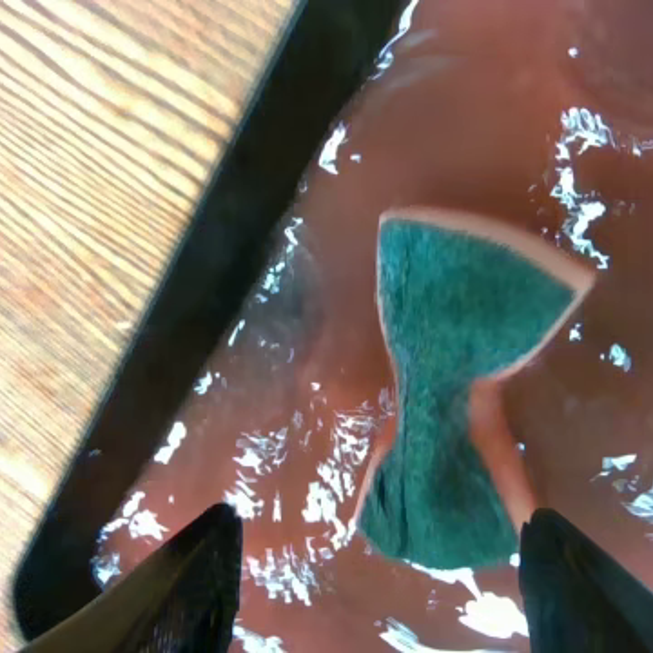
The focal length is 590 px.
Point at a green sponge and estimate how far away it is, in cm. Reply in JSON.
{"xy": [479, 287], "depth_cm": 14.9}
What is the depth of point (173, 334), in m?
0.168
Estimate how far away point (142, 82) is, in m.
0.186
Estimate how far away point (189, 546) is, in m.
0.075
